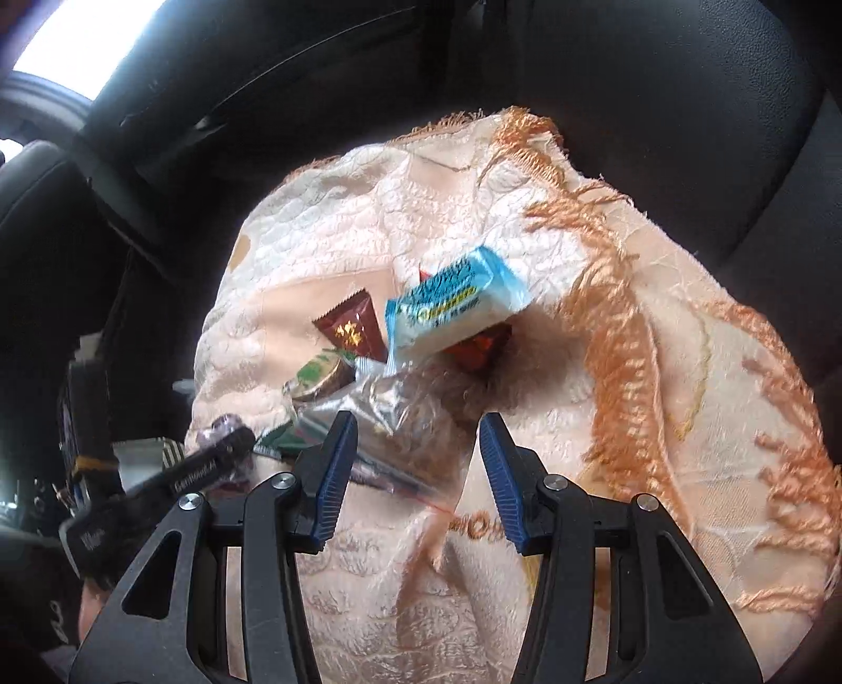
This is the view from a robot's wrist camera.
Would you say the blue snack packet seen at x=474, y=293 is wider than 1 cm? Format: JSON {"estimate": true}
Determine the distance from the blue snack packet seen at x=474, y=293 to the red foil packet seen at x=352, y=326. I need it in centimetres. Format: JSON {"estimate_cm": 13.0}
Which one is more in the foreground, the blue snack packet seen at x=474, y=293 or the red foil packet seen at x=352, y=326? Format: JSON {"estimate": "blue snack packet"}
